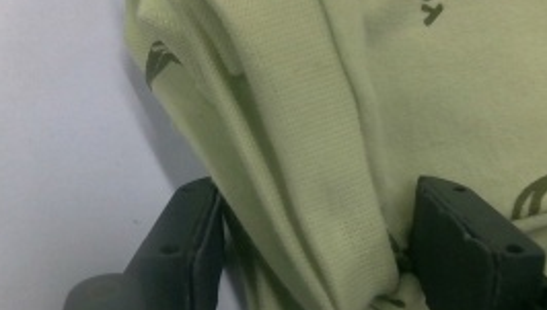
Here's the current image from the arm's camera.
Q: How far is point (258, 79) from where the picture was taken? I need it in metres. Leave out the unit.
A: 0.073
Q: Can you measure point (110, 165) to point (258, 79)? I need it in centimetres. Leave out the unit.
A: 6.3
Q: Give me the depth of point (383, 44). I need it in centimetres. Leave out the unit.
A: 9.0
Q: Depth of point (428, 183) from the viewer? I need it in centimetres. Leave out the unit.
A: 8.5
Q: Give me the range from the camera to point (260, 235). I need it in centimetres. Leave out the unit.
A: 7.9
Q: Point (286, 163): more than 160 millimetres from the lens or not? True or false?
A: False
